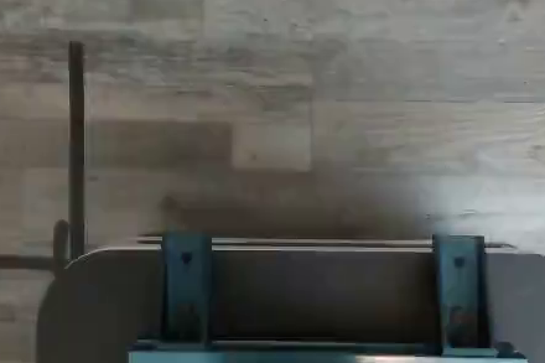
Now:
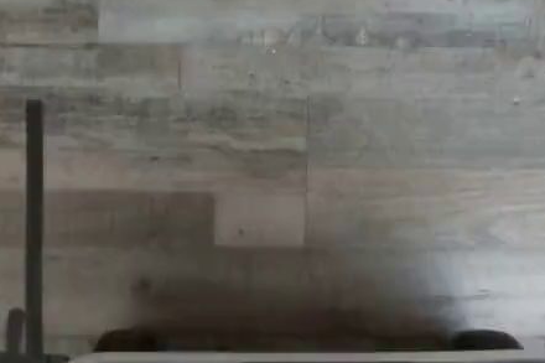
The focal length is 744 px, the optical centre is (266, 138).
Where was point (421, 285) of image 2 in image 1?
[414, 205]
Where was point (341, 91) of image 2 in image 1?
[344, 33]
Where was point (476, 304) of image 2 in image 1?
[463, 221]
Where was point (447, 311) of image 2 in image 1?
[438, 227]
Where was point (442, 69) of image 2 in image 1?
[435, 14]
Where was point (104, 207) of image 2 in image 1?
[136, 135]
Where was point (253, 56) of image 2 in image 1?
[266, 2]
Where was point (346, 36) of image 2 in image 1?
out of view
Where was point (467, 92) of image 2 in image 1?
[457, 34]
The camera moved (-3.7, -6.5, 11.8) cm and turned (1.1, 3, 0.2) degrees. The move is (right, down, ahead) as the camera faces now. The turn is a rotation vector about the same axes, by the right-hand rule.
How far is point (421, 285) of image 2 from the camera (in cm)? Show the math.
In image 1: (414, 205)
Lens distortion: small
Corrected for the turn = (414, 205) rotated by (-1.1, -3, -0.2) degrees = (374, 218)
Shift in y = 218 - 285 = -67 px
Pixels from centre = 218 - 138 = 80 px
Depth = (focal length * move down - pixels from centre * move ahead) / shift = (744 * (-6.5) - 80 * 11.8) / (-67) = (-4836 - 944) / (-67) = -5780 / (-67) = 86.3 cm
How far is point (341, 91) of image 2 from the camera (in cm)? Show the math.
In image 1: (344, 33)
Lens distortion: small
Corrected for the turn = (344, 33) rotated by (-1.1, -3, -0.2) degrees = (304, 48)
Shift in y = 48 - 91 = -43 px
Pixels from centre = 48 - 138 = -90 px
Depth = (focal length * move down - pixels from centre * move ahead) / shift = (744 * (-6.5) - (-90) * 11.8) / (-43) = (-4836 - (-1062)) / (-43) = -3774 / (-43) = 87.8 cm
